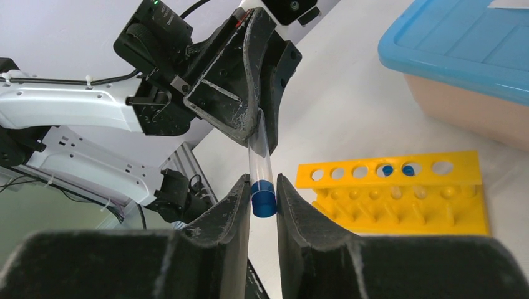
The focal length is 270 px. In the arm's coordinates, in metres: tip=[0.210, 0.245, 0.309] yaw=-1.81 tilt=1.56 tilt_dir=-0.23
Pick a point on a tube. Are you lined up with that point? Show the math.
Tube: at (261, 177)
Spot straight below the gripper: (264, 180)
Offset right in the picture ≈ 0.004 m
Offset up in the picture ≈ -0.002 m
Picture right, in the arm's axes = (cos(yaw), sin(yaw)) = (cos(-1.81), sin(-1.81)) = (-0.237, -0.972)
Picture up, in the arm's axes = (-sin(yaw), cos(yaw)) = (0.972, -0.237)
Move = offset right × picture right + offset up × picture up = 0.004 × (-0.237, -0.972) + (-0.002) × (0.972, -0.237) = (-0.003, -0.003) m
New position = tip + move = (0.210, 0.245) + (-0.003, -0.003) = (0.207, 0.242) m
Distance to move = √((-0.003)² + (-0.003)²) = 0.004 m
Lined up (within 0.02 m)? 0.004 < 0.02, so yes
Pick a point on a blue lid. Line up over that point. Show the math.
Blue lid: at (454, 43)
Spot straight below the gripper: (264, 180)
Offset right in the picture ≈ 0.163 m
Offset up in the picture ≈ 0.216 m
Picture right, in the arm's axes = (cos(yaw), sin(yaw)) = (cos(-1.81), sin(-1.81)) = (-0.237, -0.972)
Picture up, in the arm's axes = (-sin(yaw), cos(yaw)) = (0.972, -0.237)
Move = offset right × picture right + offset up × picture up = 0.163 × (-0.237, -0.972) + 0.216 × (0.972, -0.237) = (0.171, -0.210) m
New position = tip + move = (0.210, 0.245) + (0.171, -0.210) = (0.381, 0.035) m
Distance to move = √(0.171² + (-0.210)²) = 0.271 m
Already lined up (within 0.02 m)? 0.271 ≥ 0.02, so no
